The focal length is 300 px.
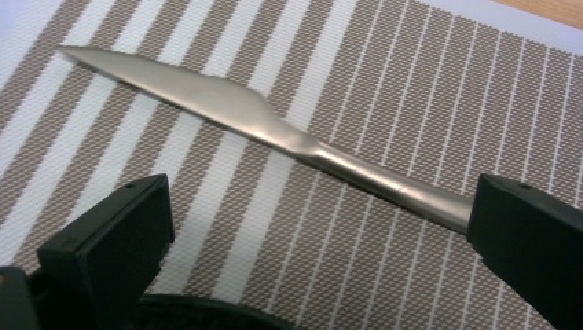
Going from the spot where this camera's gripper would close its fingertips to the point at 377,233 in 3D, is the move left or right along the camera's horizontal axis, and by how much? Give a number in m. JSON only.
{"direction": "right", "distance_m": 0.028}

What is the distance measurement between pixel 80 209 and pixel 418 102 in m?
0.159

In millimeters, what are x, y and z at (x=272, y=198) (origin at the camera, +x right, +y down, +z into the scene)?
(-8, 15, 129)

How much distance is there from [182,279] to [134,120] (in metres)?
0.073

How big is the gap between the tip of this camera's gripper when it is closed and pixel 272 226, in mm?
29

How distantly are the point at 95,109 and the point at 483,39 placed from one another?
19.5 centimetres

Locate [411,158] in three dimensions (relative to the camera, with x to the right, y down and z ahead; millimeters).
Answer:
(56, -3, 138)

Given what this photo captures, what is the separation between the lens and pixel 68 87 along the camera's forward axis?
136 millimetres

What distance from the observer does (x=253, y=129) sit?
13.4 centimetres

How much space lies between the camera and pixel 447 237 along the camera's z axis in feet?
0.429

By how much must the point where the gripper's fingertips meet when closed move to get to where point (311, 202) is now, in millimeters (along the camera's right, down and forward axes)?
(0, 10, 17)

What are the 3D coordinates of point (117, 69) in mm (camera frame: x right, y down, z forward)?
(-80, -44, 137)

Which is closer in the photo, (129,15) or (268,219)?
(268,219)

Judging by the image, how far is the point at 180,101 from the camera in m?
0.136

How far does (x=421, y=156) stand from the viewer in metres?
0.138

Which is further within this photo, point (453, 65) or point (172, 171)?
point (453, 65)

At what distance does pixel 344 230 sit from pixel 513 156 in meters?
0.090

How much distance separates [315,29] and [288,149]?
0.065 metres

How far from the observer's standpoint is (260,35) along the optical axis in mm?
148

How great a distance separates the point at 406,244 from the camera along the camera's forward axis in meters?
0.128

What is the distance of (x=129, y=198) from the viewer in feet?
0.239

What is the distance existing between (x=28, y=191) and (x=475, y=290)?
0.194 metres

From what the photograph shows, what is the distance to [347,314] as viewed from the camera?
12.0 centimetres

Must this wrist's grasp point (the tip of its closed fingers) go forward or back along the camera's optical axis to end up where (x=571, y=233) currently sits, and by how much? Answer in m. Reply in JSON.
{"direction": "back", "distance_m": 0.051}
